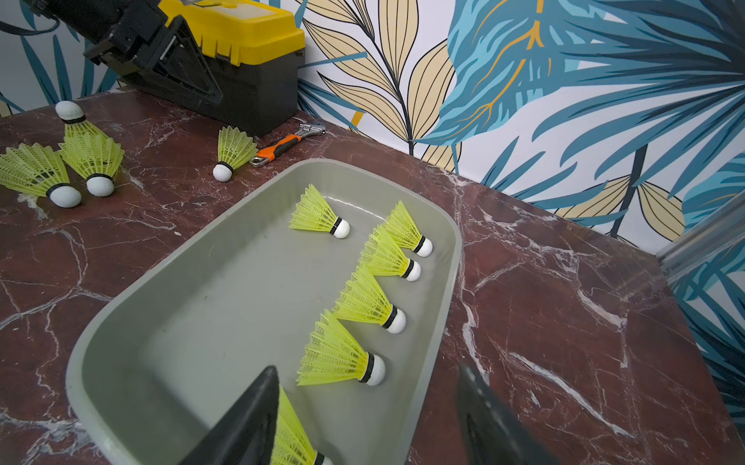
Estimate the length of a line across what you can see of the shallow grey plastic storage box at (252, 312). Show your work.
True size ≈ 30.0 cm
Edges: (100, 312), (447, 312)
Size in the image = 447 − 100 = 347 px
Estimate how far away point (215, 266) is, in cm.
30.1
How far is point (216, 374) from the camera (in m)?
0.246
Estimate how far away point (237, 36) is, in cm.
40.7
